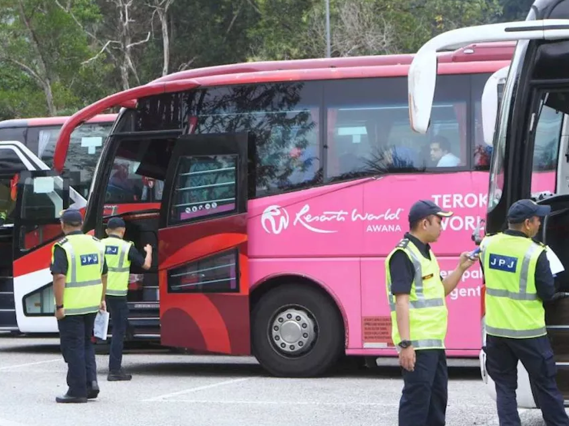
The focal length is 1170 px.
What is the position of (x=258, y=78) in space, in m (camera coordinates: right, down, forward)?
(-0.29, -1.52, 13.26)

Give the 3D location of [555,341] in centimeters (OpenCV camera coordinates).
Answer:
(196, 93, 856)

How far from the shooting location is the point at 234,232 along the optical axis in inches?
512

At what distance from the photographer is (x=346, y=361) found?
48.8 ft

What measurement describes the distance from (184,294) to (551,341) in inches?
223

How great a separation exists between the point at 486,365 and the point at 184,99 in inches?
253

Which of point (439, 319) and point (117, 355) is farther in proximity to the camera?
point (117, 355)

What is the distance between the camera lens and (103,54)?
1568 inches

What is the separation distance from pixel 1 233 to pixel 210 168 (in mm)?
5636

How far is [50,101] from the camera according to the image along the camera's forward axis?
109 feet

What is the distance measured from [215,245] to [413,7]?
30.5 meters

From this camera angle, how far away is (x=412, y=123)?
26.7 ft

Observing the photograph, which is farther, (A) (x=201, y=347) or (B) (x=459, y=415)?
(A) (x=201, y=347)

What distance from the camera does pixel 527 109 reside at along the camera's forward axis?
28.6 feet

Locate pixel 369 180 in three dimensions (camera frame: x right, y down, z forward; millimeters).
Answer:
(905, -352, 12623)

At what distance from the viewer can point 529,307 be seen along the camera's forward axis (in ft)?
26.0

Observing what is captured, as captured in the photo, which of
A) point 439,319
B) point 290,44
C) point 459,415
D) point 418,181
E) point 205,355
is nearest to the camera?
point 439,319

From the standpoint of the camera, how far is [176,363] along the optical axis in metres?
15.2

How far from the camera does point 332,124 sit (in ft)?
42.3

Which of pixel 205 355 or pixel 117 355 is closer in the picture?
pixel 117 355

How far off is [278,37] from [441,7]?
8375 mm

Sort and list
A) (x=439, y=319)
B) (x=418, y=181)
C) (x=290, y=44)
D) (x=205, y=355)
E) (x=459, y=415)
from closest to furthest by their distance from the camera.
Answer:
(x=439, y=319)
(x=459, y=415)
(x=418, y=181)
(x=205, y=355)
(x=290, y=44)

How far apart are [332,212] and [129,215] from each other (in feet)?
11.5
